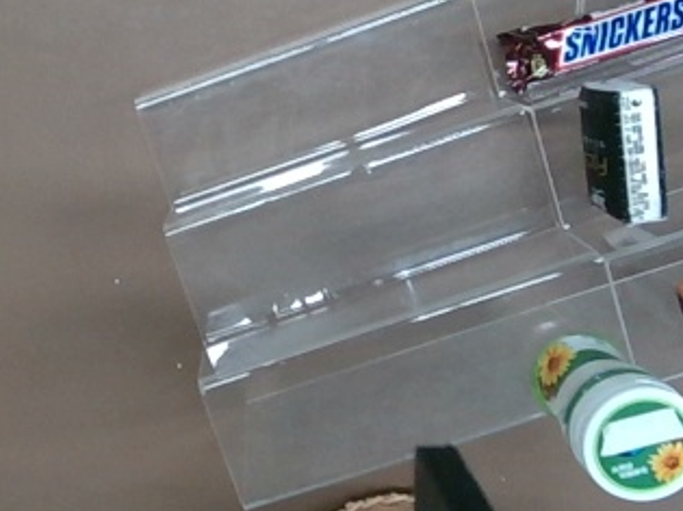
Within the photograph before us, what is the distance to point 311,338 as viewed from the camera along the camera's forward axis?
0.557 meters

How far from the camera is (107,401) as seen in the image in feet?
2.003

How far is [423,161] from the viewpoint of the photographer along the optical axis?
581 millimetres

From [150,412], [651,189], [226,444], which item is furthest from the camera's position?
[150,412]

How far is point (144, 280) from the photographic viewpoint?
59.0cm

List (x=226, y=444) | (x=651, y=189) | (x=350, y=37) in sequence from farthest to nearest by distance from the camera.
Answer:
(x=350, y=37)
(x=226, y=444)
(x=651, y=189)

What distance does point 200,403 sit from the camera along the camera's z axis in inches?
24.18

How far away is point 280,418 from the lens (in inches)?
21.10

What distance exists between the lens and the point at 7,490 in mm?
623

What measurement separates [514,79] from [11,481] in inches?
17.59

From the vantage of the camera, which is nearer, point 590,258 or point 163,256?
point 590,258

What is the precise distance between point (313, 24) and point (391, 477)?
32.6 cm

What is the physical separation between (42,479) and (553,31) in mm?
462

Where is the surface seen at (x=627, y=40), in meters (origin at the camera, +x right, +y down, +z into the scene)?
(0.162, -0.124, 0.505)

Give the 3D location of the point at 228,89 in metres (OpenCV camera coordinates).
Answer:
(-0.074, -0.109, 0.558)

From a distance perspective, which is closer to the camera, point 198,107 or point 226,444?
point 226,444

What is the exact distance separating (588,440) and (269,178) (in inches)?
10.79

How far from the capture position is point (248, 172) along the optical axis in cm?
57.2

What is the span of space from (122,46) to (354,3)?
15.6cm

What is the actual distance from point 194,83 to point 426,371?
234mm

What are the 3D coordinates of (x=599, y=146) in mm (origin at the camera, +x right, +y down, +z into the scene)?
(140, -61, 490)

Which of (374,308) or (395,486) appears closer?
(374,308)

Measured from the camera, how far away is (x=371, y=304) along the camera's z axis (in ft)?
1.909
